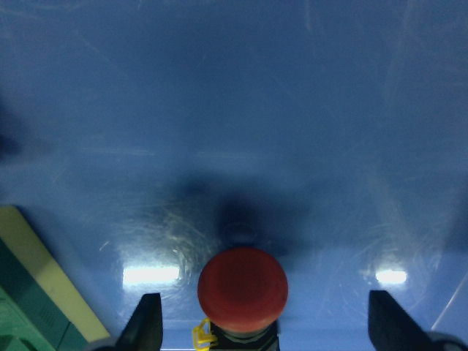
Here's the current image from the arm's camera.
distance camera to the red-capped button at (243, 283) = 14.0 centimeters
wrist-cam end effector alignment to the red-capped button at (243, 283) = left by 0.9 centimeters; up by 1.5 centimeters
